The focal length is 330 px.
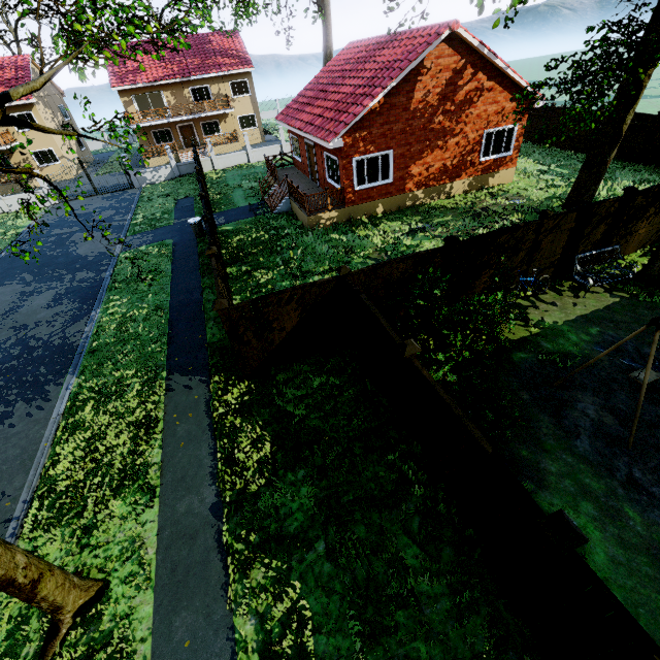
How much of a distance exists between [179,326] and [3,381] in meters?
5.47

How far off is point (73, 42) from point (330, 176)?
13.0 metres

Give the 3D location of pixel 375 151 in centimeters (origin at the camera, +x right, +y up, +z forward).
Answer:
(208, 812, 1498)

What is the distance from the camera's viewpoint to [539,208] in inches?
605

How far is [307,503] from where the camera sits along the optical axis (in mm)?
6324

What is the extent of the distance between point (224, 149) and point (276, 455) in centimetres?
3725

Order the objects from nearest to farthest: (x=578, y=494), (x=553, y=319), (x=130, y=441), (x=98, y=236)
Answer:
(x=578, y=494)
(x=130, y=441)
(x=553, y=319)
(x=98, y=236)

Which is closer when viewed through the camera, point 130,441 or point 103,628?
point 103,628

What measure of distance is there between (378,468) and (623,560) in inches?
154

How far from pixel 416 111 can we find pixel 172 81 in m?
30.1

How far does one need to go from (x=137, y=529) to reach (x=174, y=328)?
6.54 metres

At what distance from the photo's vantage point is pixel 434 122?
1513 cm

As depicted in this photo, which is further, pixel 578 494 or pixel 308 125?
pixel 308 125

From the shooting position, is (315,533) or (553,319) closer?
(315,533)

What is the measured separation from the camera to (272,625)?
5051mm

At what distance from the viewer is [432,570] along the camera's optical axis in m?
5.28

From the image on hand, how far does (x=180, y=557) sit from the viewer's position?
592 cm

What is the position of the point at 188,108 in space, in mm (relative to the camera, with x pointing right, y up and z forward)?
(-13629, 21261, 31719)

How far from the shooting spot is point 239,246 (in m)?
15.6

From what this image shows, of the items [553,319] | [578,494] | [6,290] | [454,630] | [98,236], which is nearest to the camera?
[454,630]

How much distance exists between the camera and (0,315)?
44.8ft

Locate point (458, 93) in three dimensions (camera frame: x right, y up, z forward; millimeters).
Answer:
(5739, 10579, 14750)

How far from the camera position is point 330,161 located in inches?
639
